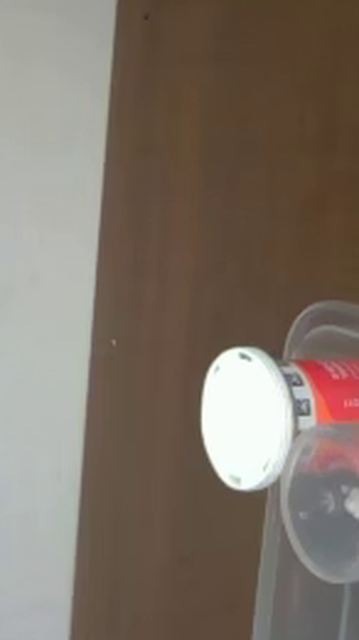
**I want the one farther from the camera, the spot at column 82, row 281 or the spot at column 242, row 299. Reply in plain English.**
The spot at column 82, row 281 is further.

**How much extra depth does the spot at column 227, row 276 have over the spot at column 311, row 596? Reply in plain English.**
The spot at column 227, row 276 is farther by 200 mm.

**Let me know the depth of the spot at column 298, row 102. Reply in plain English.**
The spot at column 298, row 102 sits about 402 mm away.

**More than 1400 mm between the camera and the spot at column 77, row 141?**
Nope.

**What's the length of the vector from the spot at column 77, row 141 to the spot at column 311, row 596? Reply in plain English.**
Approximately 429 mm.

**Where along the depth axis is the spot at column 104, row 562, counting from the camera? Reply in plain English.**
About 620 mm.

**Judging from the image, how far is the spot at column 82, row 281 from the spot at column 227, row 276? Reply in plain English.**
I'd say 197 mm.

